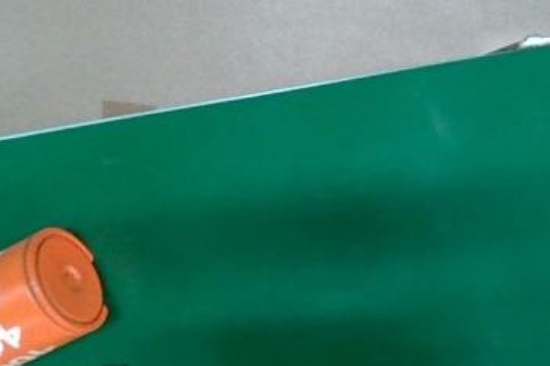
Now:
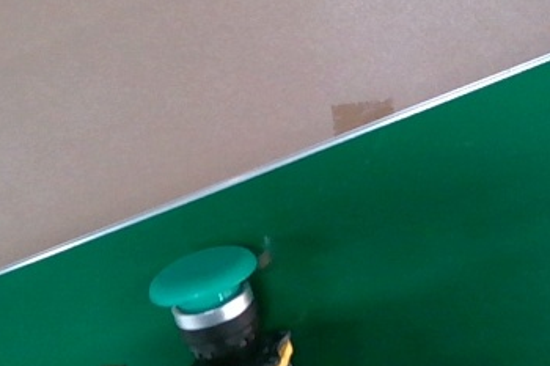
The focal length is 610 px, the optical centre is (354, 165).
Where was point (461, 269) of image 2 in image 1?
[145, 257]
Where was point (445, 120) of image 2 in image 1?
[152, 129]
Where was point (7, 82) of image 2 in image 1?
out of view
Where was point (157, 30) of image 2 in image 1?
out of view
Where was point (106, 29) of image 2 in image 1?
out of view
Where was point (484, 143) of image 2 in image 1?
[181, 155]
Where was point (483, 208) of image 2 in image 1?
[171, 209]
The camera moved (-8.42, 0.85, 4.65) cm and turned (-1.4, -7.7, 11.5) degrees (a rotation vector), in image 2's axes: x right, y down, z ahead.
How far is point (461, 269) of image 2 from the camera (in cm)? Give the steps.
Same point in image 1: (145, 257)
Lens distortion: small
Without the rotation = (145, 257) rotated by (1.4, 7.7, -11.5) degrees = (253, 269)
Disparity in x = 253 - 461 = -208 px
Pixels from centre = 253 - 354 = -101 px
Depth = (focal length · move right - pixels from centre · move ahead) / disparity = (610 · (-8.42) - (-101) · 4.65) / (-208) = (-5136.2 - (-469.65)) / (-208) = -4666.55 / (-208) = 22.4 cm
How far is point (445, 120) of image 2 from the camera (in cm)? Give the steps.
Same point in image 1: (152, 129)
Lens distortion: small
Without the rotation = (152, 129) rotated by (1.4, 7.7, -11.5) degrees = (235, 147)
Disparity in x = 235 - 445 = -210 px
Pixels from centre = 235 - 354 = -119 px
Depth = (focal length · move right - pixels from centre · move ahead) / disparity = (610 · (-8.42) - (-119) · 4.65) / (-210) = (-5136.2 - (-553.35)) / (-210) = -4582.85 / (-210) = 21.8 cm
